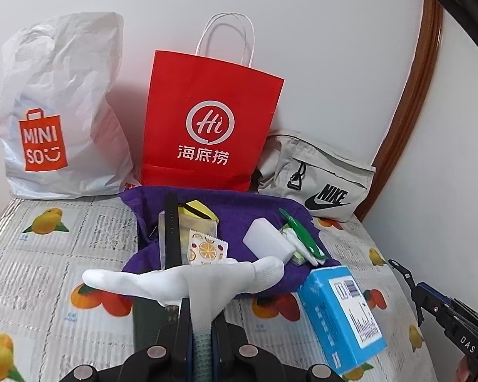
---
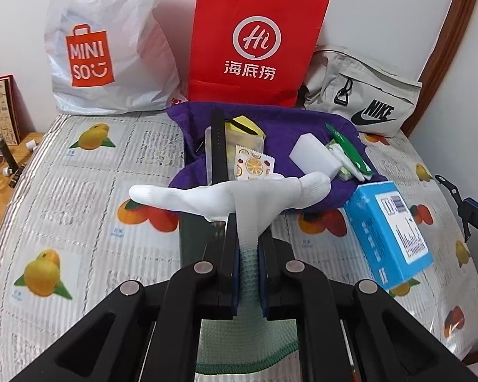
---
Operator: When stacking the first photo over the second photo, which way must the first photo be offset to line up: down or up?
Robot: up
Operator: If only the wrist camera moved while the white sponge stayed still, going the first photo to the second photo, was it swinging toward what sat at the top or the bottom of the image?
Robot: the bottom
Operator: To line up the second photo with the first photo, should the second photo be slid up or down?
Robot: down
